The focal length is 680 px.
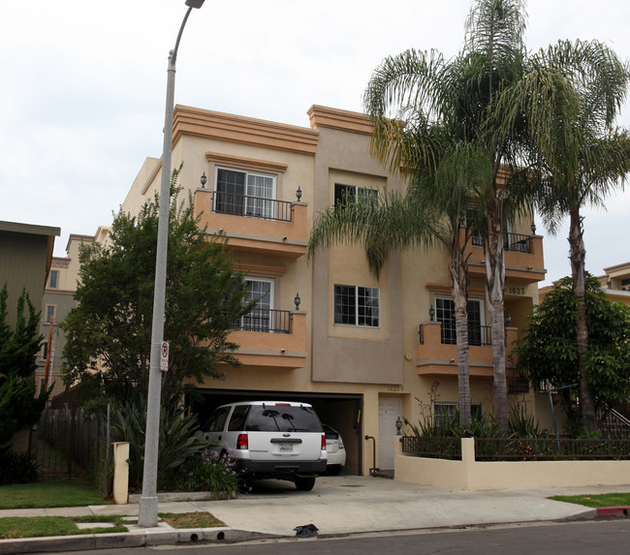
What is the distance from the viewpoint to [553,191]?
60.4 ft

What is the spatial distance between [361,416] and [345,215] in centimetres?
588

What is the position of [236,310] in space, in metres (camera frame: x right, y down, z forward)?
(-1.76, 0.73, 15.12)

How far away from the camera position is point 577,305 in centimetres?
1870

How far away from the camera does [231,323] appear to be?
593 inches

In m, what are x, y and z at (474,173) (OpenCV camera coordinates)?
(3.77, -2.45, 16.03)

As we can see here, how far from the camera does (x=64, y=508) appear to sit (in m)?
11.3

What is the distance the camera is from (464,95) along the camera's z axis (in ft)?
57.8

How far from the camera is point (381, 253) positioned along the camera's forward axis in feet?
67.2

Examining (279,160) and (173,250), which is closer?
(173,250)

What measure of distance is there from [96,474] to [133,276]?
4197 mm

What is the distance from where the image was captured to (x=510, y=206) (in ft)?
61.8

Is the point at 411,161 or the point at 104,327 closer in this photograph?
the point at 104,327

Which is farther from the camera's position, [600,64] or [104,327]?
[600,64]

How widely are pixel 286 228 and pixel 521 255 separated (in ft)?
26.8

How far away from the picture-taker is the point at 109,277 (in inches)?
561

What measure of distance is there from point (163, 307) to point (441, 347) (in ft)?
38.0

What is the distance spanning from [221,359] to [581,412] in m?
10.5

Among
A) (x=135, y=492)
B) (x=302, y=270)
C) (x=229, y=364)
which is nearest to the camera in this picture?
(x=135, y=492)

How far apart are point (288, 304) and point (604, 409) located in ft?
32.0

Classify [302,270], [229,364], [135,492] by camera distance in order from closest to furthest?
[135,492], [229,364], [302,270]

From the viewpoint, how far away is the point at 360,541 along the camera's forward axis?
955cm

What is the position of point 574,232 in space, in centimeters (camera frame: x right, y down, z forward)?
(719, -124, 1883)
